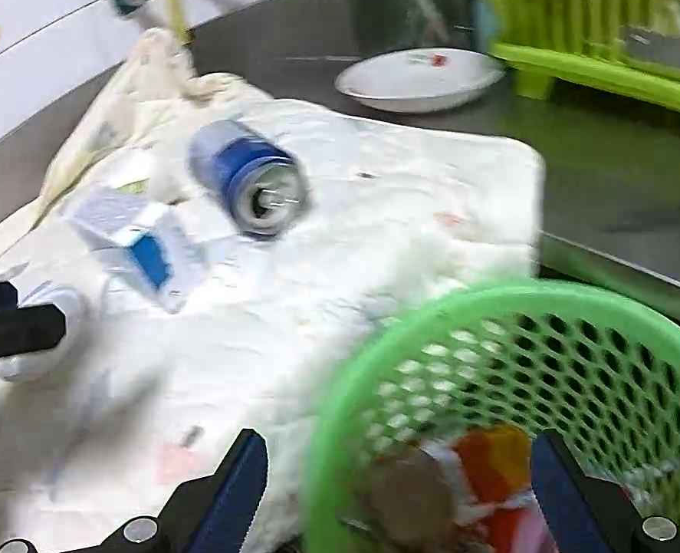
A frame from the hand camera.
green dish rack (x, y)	665,18
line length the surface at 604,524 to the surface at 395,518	9.3 inches.
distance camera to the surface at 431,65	22.0 inches.
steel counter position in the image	665,194
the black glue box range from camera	Can't see any black glue box.
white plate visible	Yes.
